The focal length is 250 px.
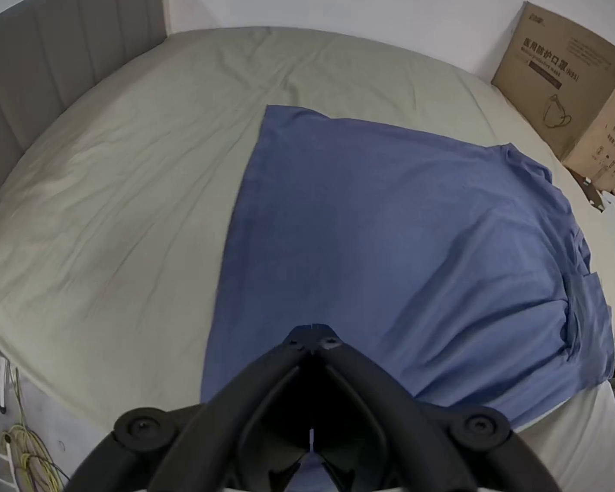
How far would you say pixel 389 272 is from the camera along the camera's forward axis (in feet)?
0.739

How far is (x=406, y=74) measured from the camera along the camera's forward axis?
1.741 ft

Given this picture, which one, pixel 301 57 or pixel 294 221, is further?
pixel 301 57

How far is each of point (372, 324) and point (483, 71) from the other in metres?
1.285

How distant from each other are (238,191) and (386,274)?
176 millimetres

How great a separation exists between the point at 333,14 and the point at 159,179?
95.1 centimetres

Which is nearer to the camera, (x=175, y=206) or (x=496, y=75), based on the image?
(x=175, y=206)

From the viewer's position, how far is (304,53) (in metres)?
0.523

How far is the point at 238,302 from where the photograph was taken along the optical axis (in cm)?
19.7

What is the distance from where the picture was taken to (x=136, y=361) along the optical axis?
159mm

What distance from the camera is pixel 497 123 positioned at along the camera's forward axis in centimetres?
47.5

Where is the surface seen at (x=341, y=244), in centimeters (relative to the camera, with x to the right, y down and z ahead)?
(3.3, -0.2, 23.7)

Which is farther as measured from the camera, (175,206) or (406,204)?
(406,204)

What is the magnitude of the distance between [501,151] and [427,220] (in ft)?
1.131

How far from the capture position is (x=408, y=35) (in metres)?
0.696

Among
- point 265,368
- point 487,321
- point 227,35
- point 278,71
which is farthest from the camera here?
point 227,35

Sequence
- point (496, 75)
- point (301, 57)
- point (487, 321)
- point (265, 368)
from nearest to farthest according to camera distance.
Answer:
point (265, 368) < point (487, 321) < point (301, 57) < point (496, 75)

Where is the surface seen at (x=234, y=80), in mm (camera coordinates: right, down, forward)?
(-147, -326, 400)

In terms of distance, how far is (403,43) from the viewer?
28.77 inches

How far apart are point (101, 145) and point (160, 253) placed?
0.868 ft

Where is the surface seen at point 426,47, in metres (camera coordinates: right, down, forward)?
(0.510, -0.828, 0.727)

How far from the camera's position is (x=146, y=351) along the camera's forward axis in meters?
0.165

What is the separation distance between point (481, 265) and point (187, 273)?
1.029ft
